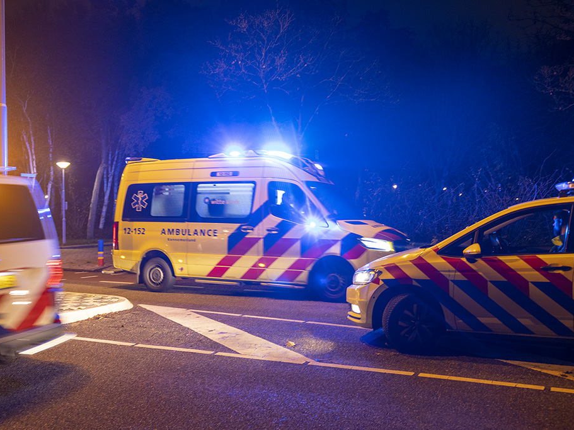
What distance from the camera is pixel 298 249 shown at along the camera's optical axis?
32.1 ft

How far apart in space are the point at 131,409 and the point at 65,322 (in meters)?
3.87

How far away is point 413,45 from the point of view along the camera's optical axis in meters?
30.6

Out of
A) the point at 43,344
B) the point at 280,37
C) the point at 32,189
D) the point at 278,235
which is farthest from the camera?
the point at 280,37

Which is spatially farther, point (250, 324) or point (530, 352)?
point (250, 324)

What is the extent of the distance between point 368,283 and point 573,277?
7.19 ft

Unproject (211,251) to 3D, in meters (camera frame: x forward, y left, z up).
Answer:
(10.42, 1.53, -0.74)

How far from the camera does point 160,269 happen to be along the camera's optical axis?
11.0 metres

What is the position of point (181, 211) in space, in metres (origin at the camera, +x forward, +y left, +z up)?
(10.69, 2.20, 0.07)

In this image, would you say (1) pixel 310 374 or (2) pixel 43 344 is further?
(2) pixel 43 344

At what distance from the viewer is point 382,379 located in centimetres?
519

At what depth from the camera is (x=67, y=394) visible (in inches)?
185

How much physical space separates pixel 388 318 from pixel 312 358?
3.33 feet

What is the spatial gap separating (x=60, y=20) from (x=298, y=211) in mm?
26008

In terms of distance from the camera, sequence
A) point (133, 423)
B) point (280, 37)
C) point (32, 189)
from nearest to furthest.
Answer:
point (133, 423) < point (32, 189) < point (280, 37)

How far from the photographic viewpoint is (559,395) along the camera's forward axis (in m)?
4.68

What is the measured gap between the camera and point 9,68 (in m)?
28.2

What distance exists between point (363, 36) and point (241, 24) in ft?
25.9

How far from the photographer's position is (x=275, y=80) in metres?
23.3

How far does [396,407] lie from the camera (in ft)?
14.5

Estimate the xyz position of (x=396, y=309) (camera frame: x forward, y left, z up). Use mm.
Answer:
(6122, -1287, -1117)

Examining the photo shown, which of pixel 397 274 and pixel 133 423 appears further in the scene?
pixel 397 274

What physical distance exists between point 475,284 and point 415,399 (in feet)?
5.84
